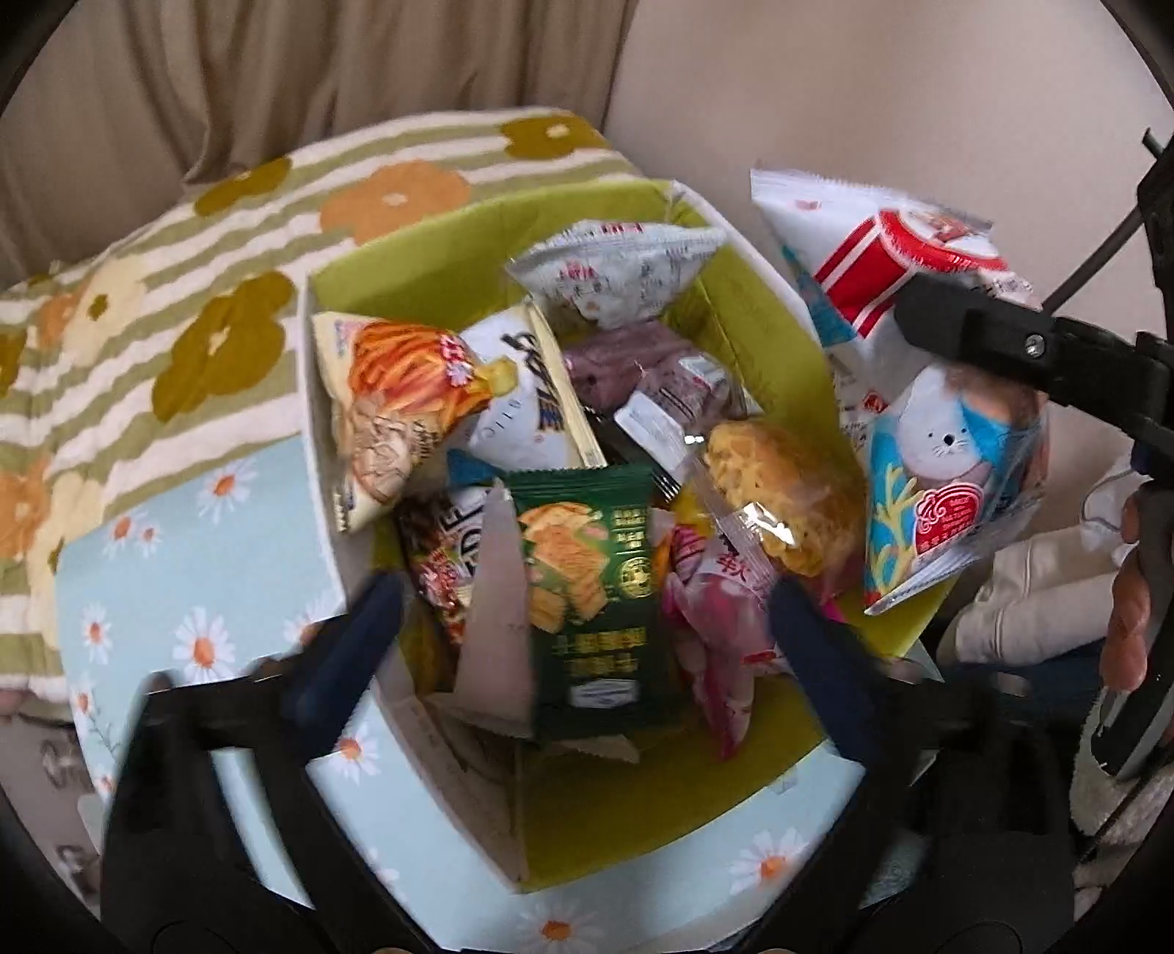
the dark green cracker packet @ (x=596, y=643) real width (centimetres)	4.6
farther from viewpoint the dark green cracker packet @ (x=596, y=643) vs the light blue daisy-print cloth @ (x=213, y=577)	light blue daisy-print cloth
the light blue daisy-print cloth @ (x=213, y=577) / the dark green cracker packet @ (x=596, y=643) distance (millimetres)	277
